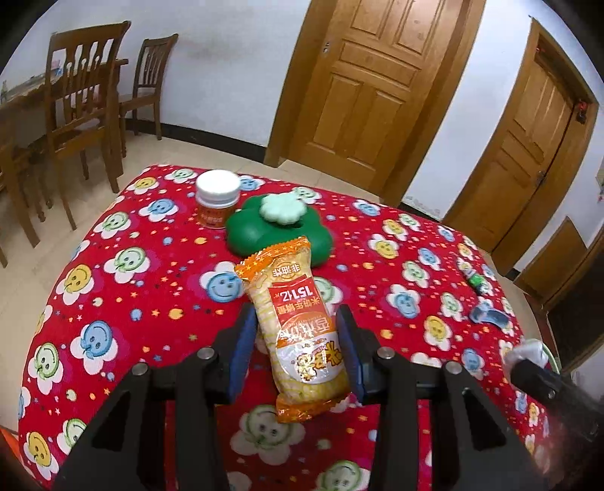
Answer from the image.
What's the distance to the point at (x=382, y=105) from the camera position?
125.7 centimeters
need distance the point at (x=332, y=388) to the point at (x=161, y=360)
10.1 centimeters
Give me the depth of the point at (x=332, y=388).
9.4 centimeters
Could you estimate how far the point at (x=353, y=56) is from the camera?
109.4 centimeters
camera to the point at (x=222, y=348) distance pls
8.0 centimeters
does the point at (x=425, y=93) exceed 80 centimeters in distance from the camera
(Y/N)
Y
